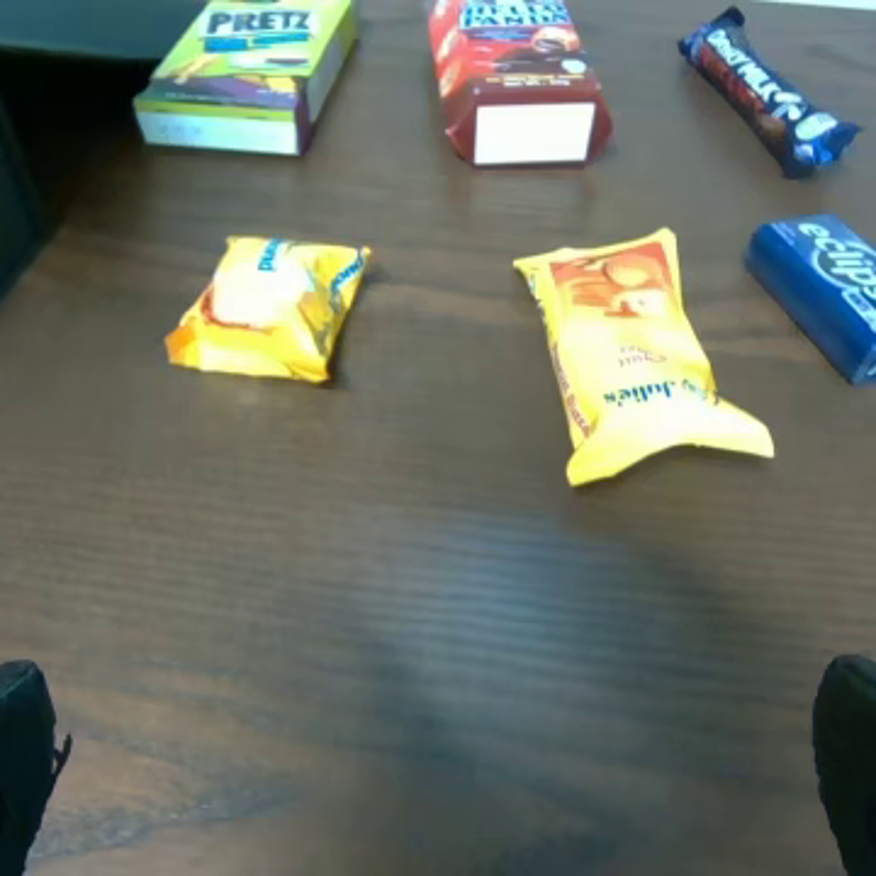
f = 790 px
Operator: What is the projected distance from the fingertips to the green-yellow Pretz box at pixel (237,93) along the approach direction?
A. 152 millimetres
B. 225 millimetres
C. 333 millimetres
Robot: C.
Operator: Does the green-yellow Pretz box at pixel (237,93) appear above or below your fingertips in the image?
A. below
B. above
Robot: B.
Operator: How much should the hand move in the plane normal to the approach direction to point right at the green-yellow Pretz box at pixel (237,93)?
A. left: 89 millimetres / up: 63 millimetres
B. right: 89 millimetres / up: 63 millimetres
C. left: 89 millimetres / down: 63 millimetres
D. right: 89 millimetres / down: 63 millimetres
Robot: A.
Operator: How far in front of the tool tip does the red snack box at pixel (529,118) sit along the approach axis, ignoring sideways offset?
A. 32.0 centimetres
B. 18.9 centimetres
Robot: A.
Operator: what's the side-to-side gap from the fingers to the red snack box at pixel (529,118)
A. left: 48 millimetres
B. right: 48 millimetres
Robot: B.
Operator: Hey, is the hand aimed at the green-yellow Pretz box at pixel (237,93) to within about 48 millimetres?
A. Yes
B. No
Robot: B.
